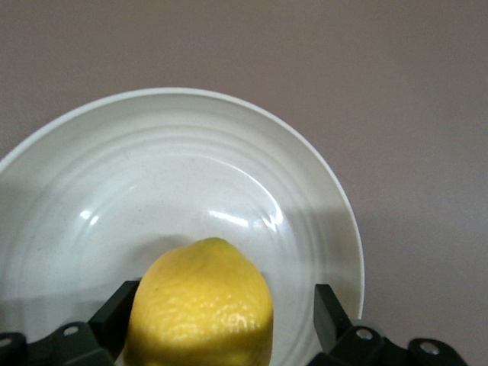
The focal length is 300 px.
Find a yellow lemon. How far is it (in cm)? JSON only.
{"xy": [199, 304], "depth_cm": 10.8}
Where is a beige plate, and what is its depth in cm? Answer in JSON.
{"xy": [175, 167], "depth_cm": 15.8}
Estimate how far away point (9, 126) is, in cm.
14.1
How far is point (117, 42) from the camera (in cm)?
15.9
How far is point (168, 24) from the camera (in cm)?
16.8
